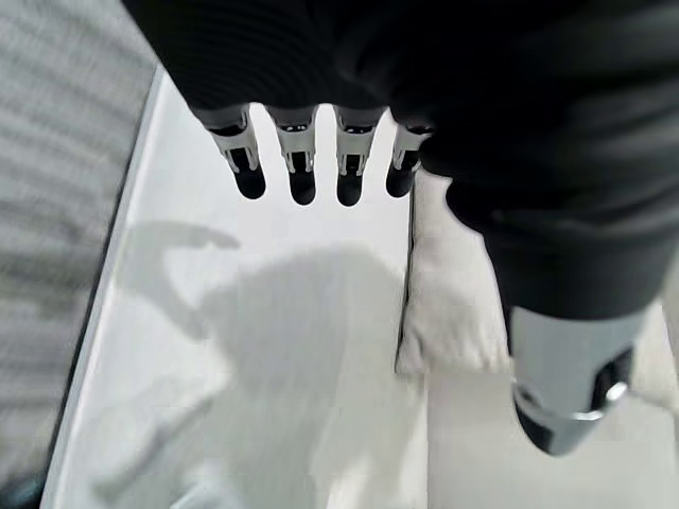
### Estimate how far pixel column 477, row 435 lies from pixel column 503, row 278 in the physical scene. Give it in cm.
63.9 centimeters

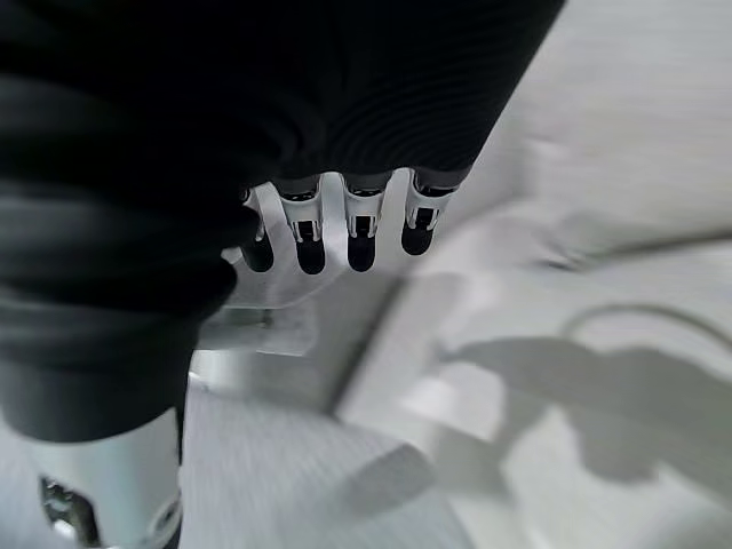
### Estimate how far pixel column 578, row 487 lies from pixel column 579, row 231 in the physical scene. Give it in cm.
24.4 centimeters

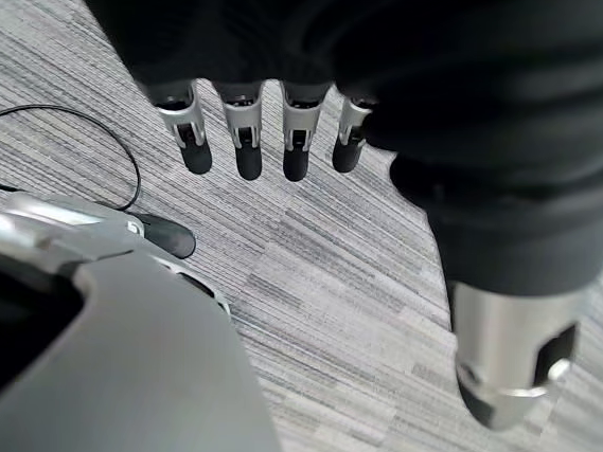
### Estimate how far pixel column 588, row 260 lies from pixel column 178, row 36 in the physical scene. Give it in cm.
9.1 centimeters

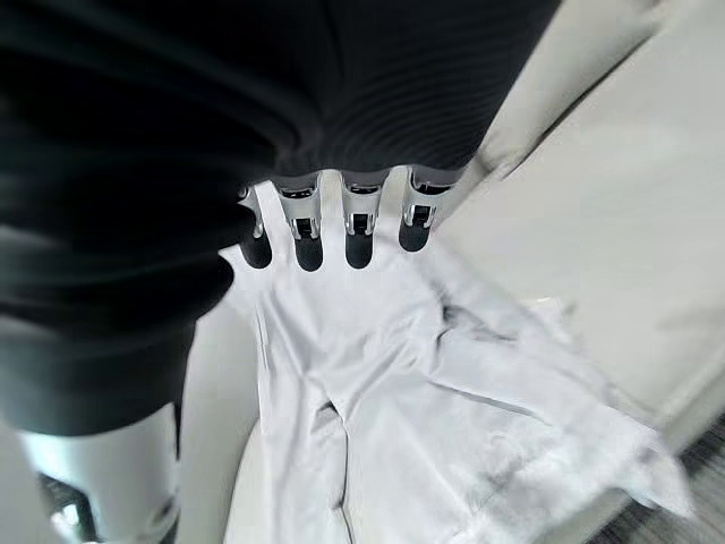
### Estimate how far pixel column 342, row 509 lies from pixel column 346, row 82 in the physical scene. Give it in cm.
54.6 centimeters

